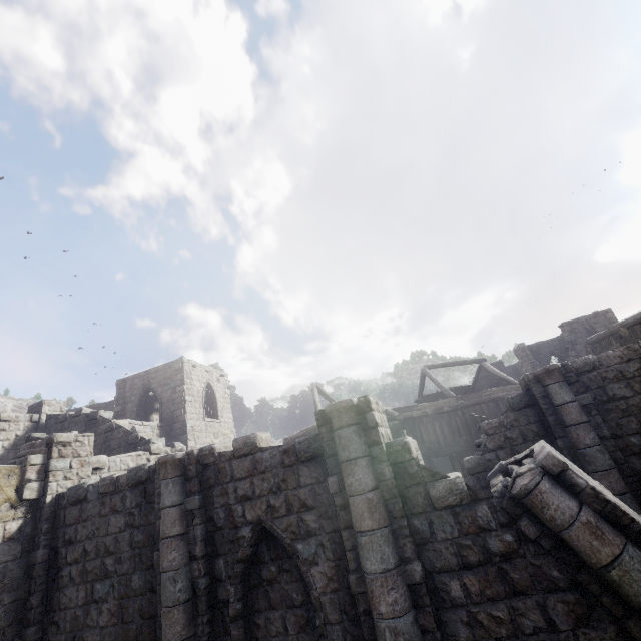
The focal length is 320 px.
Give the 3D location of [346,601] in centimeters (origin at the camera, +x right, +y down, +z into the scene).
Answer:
(48, 532, 607)

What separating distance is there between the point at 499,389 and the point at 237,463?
765 inches

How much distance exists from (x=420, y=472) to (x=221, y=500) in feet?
15.3

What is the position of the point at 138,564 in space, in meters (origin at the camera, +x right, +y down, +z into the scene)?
(-4.46, 5.99, 7.87)

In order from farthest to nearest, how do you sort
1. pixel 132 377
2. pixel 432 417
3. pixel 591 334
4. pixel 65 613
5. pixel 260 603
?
1. pixel 591 334
2. pixel 132 377
3. pixel 432 417
4. pixel 65 613
5. pixel 260 603

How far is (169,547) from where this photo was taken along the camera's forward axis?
716cm

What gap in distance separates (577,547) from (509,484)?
1.14 metres

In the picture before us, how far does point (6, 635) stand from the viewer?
7.89 m

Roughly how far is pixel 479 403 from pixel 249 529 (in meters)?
18.3

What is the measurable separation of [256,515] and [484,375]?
2413 centimetres

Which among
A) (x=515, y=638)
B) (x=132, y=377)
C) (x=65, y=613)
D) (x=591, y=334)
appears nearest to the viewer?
(x=515, y=638)

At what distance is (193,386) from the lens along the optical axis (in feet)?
77.7

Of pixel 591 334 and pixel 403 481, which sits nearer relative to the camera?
pixel 403 481

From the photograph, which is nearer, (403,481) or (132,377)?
(403,481)

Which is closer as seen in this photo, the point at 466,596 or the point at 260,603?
the point at 466,596

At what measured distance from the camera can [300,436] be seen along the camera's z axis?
61.0ft

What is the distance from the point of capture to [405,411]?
20.9m

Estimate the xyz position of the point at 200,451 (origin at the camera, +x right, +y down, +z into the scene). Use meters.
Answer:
(-3.05, 3.34, 8.18)

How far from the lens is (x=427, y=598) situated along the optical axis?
5469mm

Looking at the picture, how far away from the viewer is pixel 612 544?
15.4 ft

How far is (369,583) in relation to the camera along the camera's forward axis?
5594mm

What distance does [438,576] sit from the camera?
224 inches

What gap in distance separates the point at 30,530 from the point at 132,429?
273 inches
